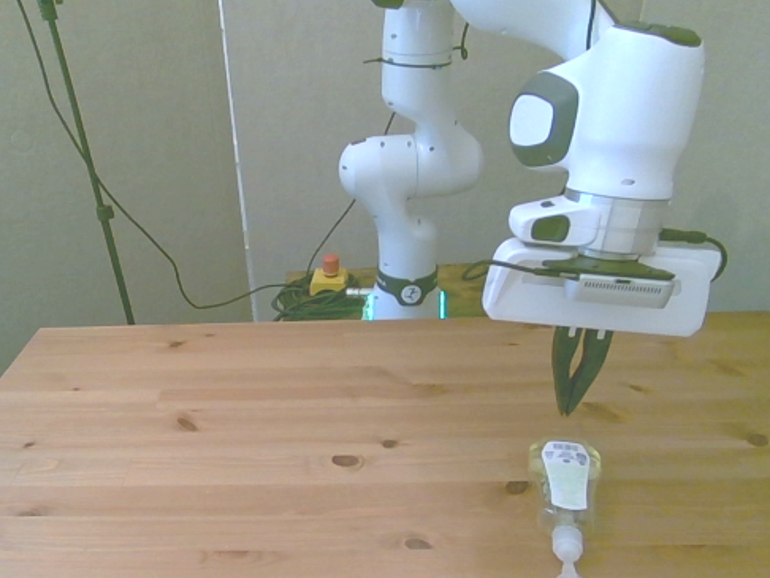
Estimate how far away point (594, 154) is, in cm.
52.0
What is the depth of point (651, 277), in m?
0.562
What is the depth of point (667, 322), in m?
0.572
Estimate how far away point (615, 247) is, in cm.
52.9
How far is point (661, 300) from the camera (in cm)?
56.6
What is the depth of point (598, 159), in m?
0.519
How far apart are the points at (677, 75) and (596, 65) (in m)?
0.063
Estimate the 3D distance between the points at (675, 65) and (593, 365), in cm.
26.1
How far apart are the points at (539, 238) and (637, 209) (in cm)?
7.8
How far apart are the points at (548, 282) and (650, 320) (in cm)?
9.9
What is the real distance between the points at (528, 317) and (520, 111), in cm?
19.4
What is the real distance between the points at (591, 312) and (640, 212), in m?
0.100
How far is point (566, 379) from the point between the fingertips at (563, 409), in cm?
4.0
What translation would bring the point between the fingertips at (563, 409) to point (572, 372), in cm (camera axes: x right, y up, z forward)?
-0.2, 3.7, -2.8
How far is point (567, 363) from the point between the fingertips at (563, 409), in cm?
5.7
